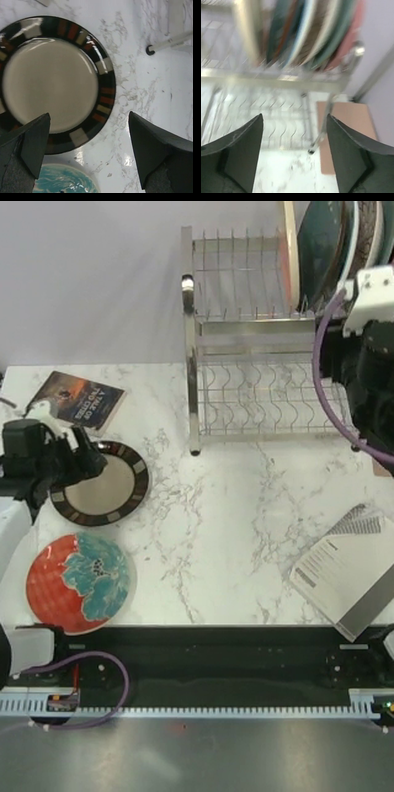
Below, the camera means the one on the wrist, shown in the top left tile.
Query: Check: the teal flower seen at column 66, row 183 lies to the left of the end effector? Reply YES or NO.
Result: YES
